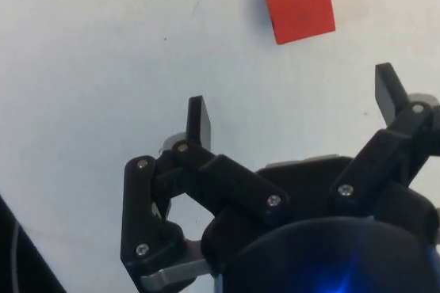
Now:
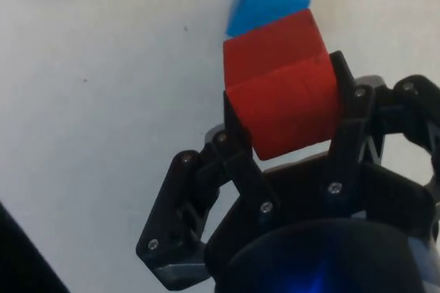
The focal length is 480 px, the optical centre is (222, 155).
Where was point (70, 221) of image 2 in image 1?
[15, 132]
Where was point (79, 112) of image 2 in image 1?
[30, 4]
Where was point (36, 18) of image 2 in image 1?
out of view
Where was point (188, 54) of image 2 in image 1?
out of view
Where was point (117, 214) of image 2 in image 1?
[68, 127]
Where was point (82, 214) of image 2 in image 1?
[30, 124]
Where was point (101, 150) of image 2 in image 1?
[53, 50]
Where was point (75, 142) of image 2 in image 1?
[24, 39]
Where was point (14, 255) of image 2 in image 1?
out of view
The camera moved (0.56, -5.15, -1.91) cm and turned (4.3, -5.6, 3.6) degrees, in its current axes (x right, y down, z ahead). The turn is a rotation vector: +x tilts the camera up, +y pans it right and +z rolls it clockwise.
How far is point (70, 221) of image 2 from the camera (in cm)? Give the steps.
Match in image 1: (15, 132)
Lens distortion: small
Without the rotation = (15, 132) rotated by (-4.3, 5.6, -3.6) degrees = (69, 179)
Shift in y = 179 - 221 = -42 px
Pixels from centre = 179 - 155 = 24 px
Depth = (focal length * move down - pixels from centre * move ahead) / shift = (480 * (-5.15) - 24 * (-1.91)) / (-42) = (-2472 - (-45.84)) / (-42) = -2426.16 / (-42) = 57.8 cm
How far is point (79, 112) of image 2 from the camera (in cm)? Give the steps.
Match in image 1: (30, 4)
Lens distortion: small
Without the rotation = (30, 4) rotated by (-4.3, 5.6, -3.6) degrees = (78, 57)
Shift in y = 57 - 112 = -55 px
Pixels from centre = 57 - 155 = -98 px
Depth = (focal length * move down - pixels from centre * move ahead) / shift = (480 * (-5.15) - (-98) * (-1.91)) / (-55) = (-2472 - 187.18) / (-55) = -2659.18 / (-55) = 48.3 cm
